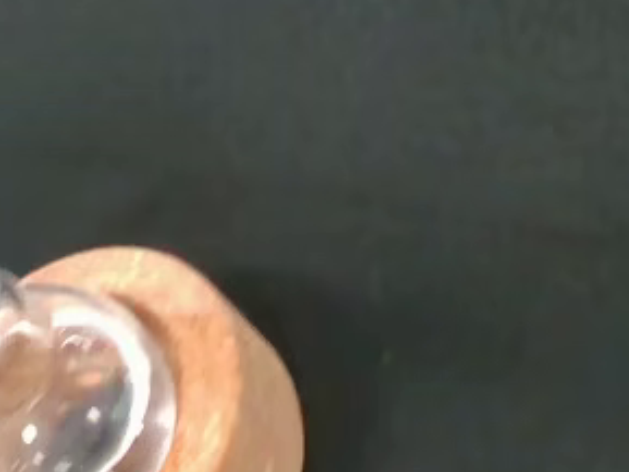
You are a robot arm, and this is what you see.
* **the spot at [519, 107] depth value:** 0.297 meters.
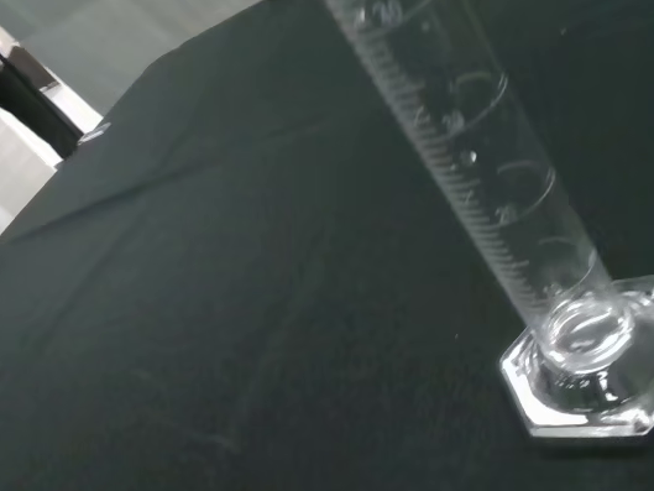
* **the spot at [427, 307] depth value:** 0.303 meters.
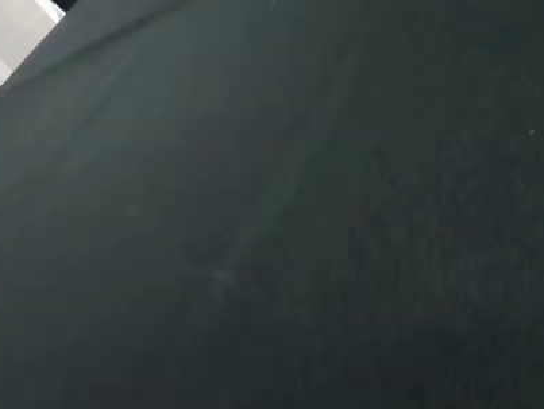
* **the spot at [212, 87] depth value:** 0.405 meters.
